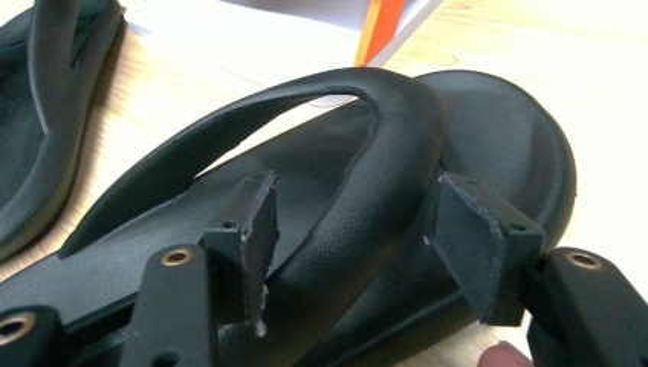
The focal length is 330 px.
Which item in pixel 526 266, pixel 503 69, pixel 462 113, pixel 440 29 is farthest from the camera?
pixel 440 29

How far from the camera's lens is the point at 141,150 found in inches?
8.06

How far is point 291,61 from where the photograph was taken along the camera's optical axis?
0.737 ft

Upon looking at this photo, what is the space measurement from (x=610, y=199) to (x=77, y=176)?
0.282 meters

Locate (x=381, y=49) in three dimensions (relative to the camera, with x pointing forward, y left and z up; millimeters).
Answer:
(207, -36, 83)

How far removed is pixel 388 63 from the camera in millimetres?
220

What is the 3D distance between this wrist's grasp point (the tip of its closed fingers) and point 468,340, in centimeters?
6.4

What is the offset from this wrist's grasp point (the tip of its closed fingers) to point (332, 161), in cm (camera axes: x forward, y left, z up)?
(6.2, 0.4, 1.8)

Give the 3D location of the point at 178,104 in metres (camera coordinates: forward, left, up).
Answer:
(0.225, 0.099, 0.053)

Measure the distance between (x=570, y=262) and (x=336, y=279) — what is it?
1.92 inches

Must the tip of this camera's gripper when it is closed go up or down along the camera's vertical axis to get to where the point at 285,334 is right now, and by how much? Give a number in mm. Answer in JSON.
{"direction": "down", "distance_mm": 30}

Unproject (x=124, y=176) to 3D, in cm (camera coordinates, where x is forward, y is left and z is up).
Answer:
(16.7, 10.0, 0.3)

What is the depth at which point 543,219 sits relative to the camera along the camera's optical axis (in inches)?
4.96

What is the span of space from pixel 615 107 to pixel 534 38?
0.069m

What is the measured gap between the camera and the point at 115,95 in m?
0.240

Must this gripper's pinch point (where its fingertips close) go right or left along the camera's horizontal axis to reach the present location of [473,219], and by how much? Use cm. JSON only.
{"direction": "right", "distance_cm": 2.7}

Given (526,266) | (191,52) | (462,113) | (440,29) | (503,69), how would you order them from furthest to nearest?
(191,52), (440,29), (503,69), (462,113), (526,266)

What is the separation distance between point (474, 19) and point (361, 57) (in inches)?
4.05

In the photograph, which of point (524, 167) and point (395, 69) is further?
point (395, 69)

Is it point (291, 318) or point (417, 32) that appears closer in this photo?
point (291, 318)

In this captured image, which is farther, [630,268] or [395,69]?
[395,69]

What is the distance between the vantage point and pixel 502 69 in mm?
203

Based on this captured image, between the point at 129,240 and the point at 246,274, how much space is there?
0.402 ft

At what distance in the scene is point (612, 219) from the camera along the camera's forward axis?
0.465 feet

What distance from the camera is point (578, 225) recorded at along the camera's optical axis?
0.141 m

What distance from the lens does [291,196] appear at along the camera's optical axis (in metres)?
0.166

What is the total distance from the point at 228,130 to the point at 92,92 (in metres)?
0.152
